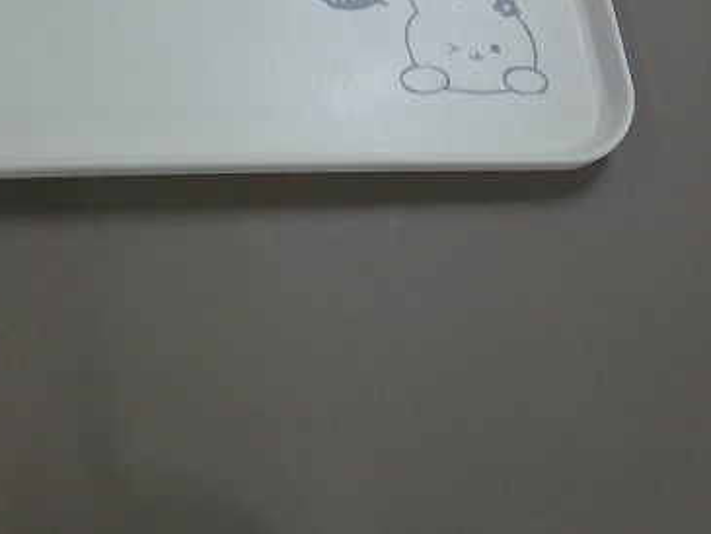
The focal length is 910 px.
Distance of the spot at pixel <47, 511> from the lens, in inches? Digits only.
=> 10.2
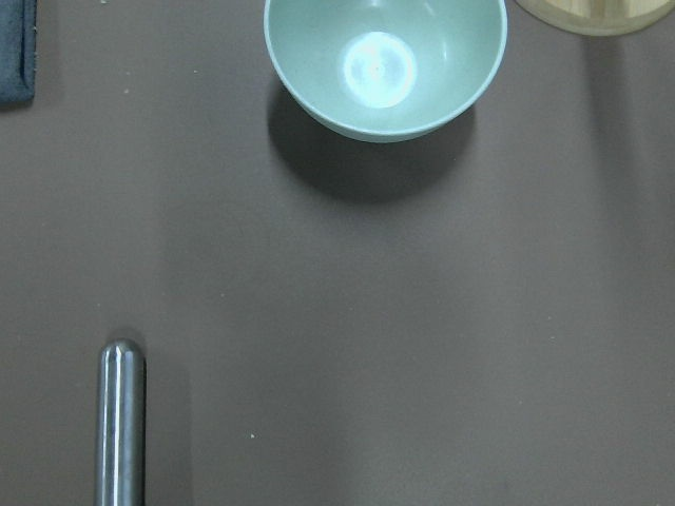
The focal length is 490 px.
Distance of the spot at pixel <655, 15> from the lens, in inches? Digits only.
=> 12.7
